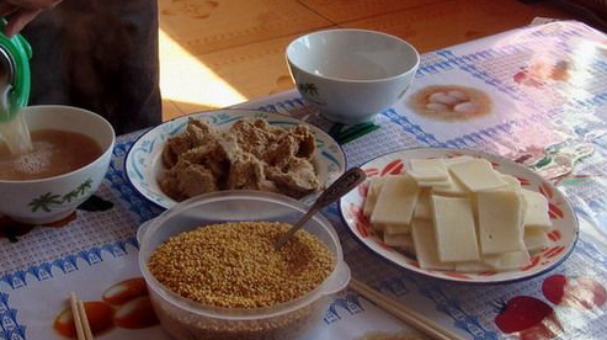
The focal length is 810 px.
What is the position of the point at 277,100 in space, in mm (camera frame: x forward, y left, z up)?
(1041, 33, 89)

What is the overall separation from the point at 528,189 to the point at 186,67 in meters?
1.51

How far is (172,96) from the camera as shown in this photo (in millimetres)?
2072

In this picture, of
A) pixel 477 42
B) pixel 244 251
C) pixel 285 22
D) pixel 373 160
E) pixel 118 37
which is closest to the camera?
pixel 244 251

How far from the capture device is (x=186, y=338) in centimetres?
64

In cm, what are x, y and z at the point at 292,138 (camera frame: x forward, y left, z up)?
(85, 1, 3)

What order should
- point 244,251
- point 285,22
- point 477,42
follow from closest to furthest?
1. point 244,251
2. point 477,42
3. point 285,22

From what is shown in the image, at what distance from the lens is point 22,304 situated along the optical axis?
27.1 inches

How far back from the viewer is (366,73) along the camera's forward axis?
3.47ft

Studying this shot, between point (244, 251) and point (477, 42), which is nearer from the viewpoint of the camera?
point (244, 251)

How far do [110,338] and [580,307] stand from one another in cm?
41

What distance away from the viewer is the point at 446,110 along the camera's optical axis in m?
1.03

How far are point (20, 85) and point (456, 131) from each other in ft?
1.67

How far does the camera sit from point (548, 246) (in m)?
0.76

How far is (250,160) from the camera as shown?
0.80 meters

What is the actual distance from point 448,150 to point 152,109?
759 mm

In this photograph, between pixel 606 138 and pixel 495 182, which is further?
pixel 606 138

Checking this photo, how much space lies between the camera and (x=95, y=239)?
78 centimetres

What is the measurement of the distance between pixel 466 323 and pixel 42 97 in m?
0.94

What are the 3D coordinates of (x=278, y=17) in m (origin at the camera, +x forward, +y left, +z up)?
(2.51, 0.08, 0.47)

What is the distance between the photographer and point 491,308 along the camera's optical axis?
723 millimetres

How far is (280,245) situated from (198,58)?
163 centimetres

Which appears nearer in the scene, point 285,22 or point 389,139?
point 389,139
